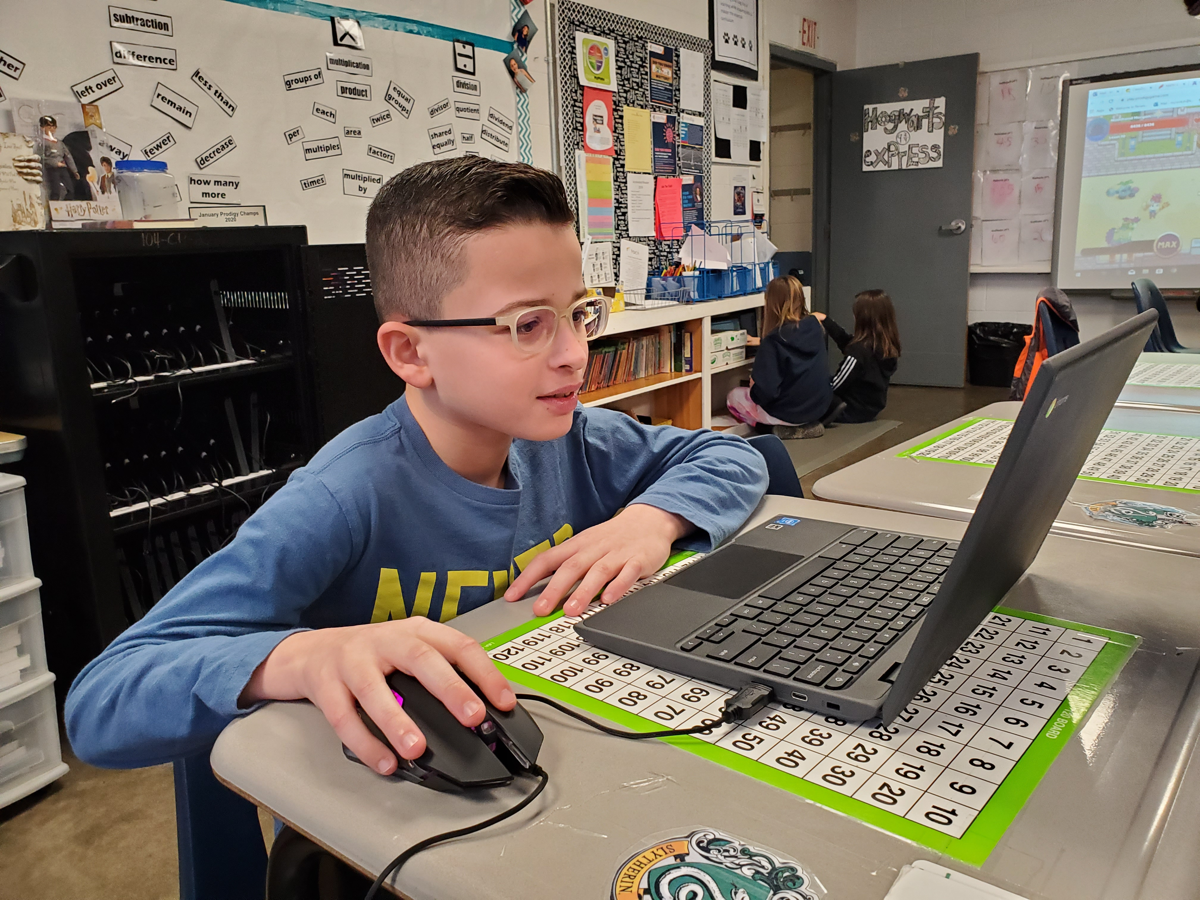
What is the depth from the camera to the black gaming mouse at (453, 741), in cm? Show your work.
Edge pixels: (395, 752), (538, 752)
True size across the line of sight ≈ 8.9 cm
Apparent size = 538 − 395 = 143 px
Focal length ≈ 890 px
Distance from the camera = focal length × true size ÷ apparent size = 890 × 8.9 ÷ 143 = 55.4 cm
